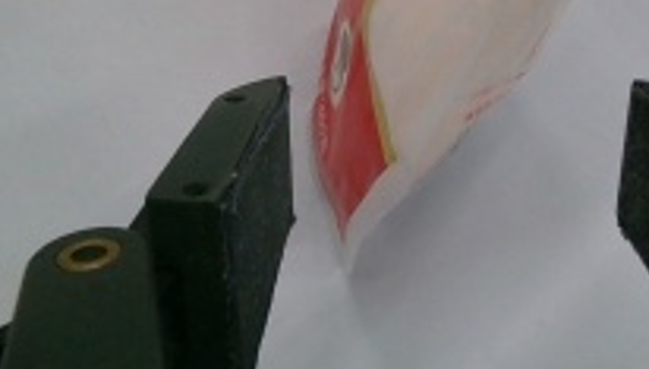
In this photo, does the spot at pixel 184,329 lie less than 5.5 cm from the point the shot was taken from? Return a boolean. False
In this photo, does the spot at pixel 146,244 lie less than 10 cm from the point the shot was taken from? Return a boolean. True
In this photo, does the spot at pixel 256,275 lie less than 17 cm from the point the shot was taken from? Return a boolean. True
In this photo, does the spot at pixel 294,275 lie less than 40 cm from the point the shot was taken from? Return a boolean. True
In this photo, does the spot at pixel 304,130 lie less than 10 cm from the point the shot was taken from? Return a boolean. False
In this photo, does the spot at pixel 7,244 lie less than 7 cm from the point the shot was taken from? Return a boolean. False
